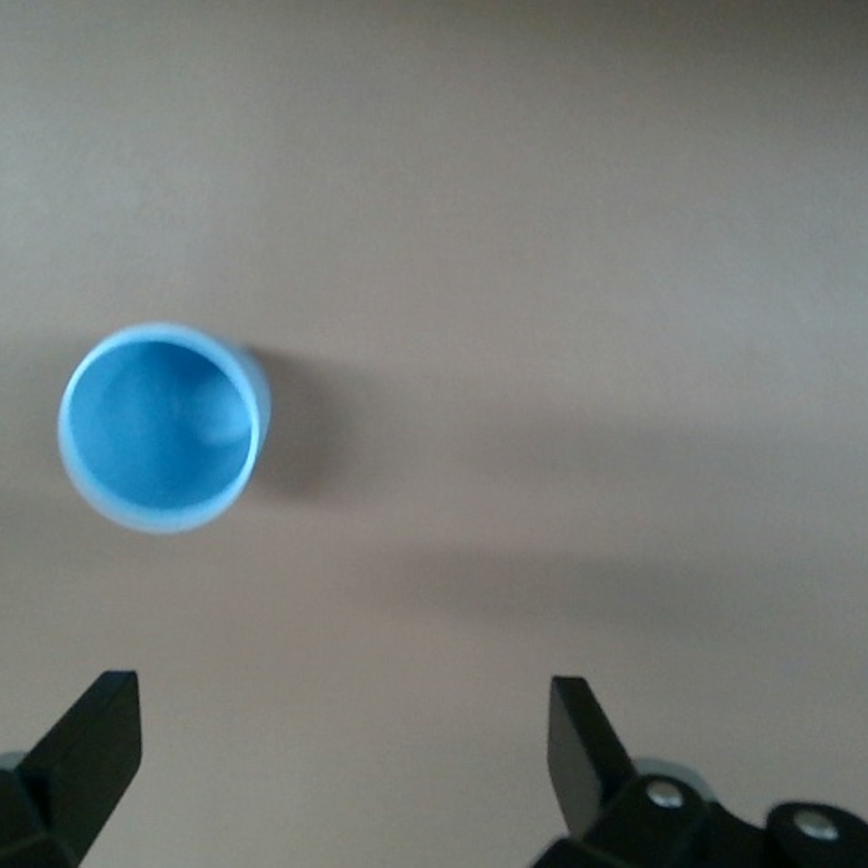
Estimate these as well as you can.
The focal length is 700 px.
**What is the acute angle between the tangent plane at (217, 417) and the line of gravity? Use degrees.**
87

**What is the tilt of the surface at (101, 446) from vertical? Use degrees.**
6

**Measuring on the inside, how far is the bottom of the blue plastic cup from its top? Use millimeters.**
104

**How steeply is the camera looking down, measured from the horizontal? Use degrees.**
79

